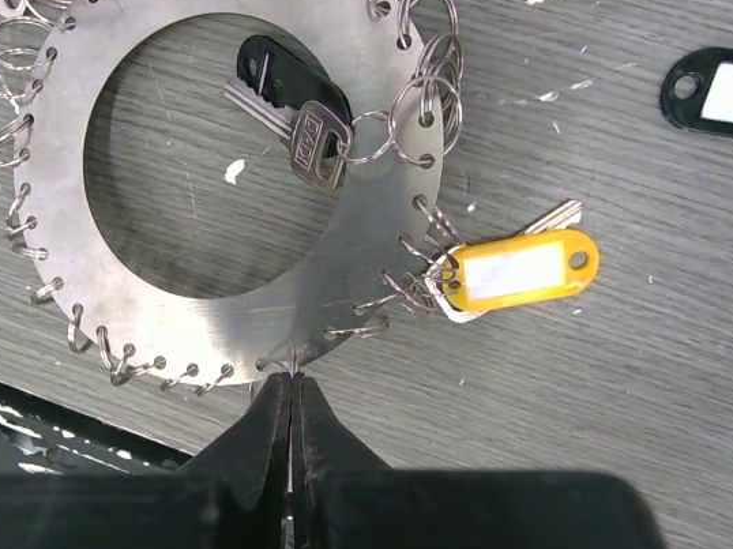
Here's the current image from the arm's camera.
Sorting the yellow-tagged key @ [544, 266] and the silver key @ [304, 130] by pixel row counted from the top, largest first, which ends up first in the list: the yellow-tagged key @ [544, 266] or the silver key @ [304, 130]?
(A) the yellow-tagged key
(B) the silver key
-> (A) the yellow-tagged key
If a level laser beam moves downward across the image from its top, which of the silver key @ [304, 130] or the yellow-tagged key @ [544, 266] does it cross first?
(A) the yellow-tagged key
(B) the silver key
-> (B) the silver key
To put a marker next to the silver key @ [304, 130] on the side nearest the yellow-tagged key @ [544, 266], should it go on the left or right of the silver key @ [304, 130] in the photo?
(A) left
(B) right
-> (B) right
